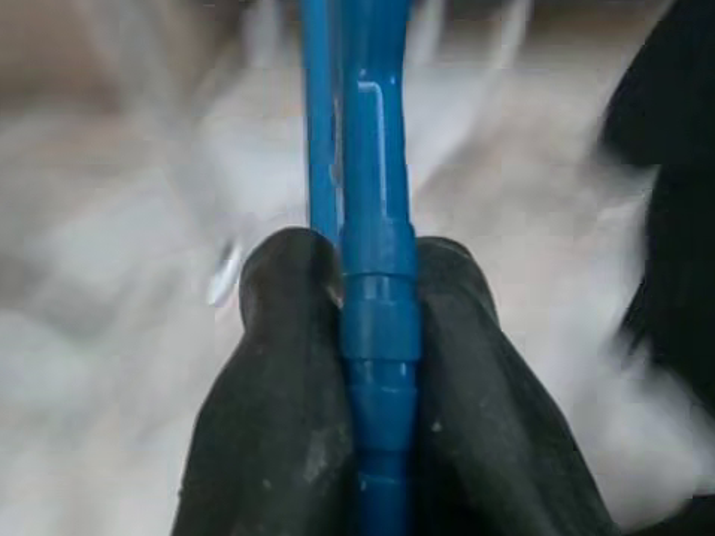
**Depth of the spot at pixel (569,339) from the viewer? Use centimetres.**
90.9cm

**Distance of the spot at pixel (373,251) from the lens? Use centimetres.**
7.1cm

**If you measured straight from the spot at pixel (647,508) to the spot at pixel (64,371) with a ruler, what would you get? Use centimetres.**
83.6cm

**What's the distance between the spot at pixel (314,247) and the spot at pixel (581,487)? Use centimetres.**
4.5cm

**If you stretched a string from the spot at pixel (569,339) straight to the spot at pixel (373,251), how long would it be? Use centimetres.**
89.9cm

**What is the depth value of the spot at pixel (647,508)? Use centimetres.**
80.3cm

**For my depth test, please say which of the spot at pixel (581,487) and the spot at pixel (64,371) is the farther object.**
the spot at pixel (64,371)

